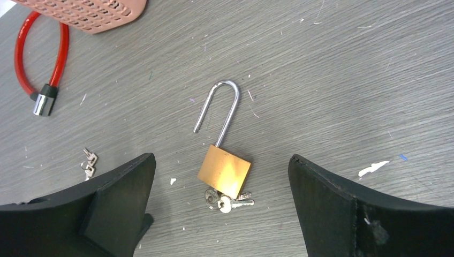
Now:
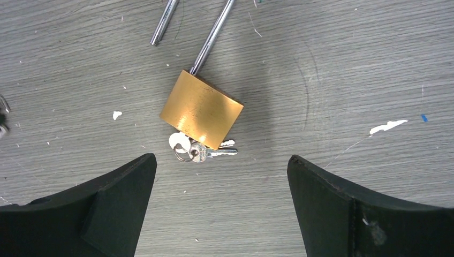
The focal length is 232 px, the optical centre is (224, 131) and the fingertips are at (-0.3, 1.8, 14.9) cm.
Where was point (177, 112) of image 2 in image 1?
[207, 172]
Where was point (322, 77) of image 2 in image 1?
[305, 137]
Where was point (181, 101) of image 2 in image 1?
[209, 164]
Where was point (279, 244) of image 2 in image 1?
out of view
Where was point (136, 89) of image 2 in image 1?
[185, 162]
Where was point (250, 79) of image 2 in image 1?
[256, 145]
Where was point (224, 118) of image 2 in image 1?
[238, 173]
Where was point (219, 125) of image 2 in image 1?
[235, 178]
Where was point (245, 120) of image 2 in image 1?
[256, 175]
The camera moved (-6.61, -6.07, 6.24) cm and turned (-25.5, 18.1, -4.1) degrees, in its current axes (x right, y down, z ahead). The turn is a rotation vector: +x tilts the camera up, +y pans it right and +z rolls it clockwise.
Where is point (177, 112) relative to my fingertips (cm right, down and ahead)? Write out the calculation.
Match in image 1: (207, 172)
Lens distortion: small
Without the rotation = (207, 172) rotated by (25.5, -18.1, 4.1) degrees = (127, 61)
Disparity in y = 61 - 112 = -51 px
Pixels from centre = 61 - 131 = -70 px
Depth = (focal length * move down - pixels from centre * move ahead) / disparity = (232 * (-6.07) - (-70) * 6.24) / (-51) = (-1408.24 - (-436.8)) / (-51) = -971.44 / (-51) = 19.0 cm
Right of the camera = (x - centre x) * depth / focal length = (177 - 224) * 19.0 / 232 = -3.8 cm
Down from the camera = (y - centre y) * depth / focal length = (112 - 131) * 19.0 / 232 = -1.6 cm
Offset = (right, down, depth) - fingertips = (-3.8, -1.6, 19.0) - (-0.3, 1.8, 14.9) = (-3.5, -3.4, 4.1) cm
Between the fingers? no
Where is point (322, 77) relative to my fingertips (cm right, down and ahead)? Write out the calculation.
Match in image 1: (305, 137)
Lens distortion: small
Without the rotation = (305, 137) rotated by (25.5, -18.1, 4.1) degrees = (234, 33)
Disparity in x = 234 - 322 = -88 px
Pixels from centre = 234 - 224 = 10 px
Depth = (focal length * move right - pixels from centre * move ahead) / disparity = (232 * (-6.61) - 10 * 6.24) / (-88) = (-1533.52 - 62.4) / (-88) = -1595.92 / (-88) = 18.1 cm
Right of the camera = (x - centre x) * depth / focal length = (322 - 224) * 18.1 / 232 = 7.6 cm
Down from the camera = (y - centre y) * depth / focal length = (77 - 131) * 18.1 / 232 = -4.2 cm
Offset = (right, down, depth) - fingertips = (7.6, -4.2, 18.1) - (-0.3, 1.8, 14.9) = (7.9, -6.0, 3.2) cm
Between the fingers? no
